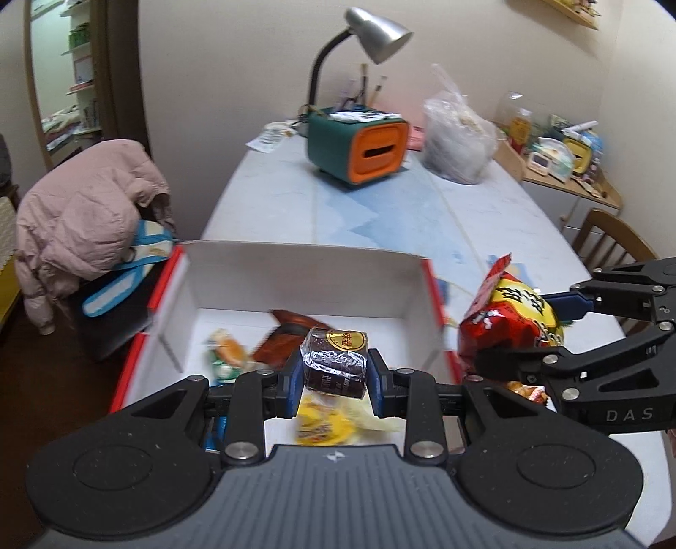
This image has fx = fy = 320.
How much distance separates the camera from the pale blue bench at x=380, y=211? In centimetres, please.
59.7 centimetres.

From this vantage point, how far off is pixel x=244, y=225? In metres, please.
0.530 metres.

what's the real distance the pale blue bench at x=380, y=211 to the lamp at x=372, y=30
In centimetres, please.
47.9 centimetres.

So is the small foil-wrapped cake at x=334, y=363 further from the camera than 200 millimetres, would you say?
No.

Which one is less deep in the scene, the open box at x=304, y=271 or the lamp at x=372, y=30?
The open box.

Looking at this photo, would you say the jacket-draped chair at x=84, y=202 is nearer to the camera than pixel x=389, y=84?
Yes.

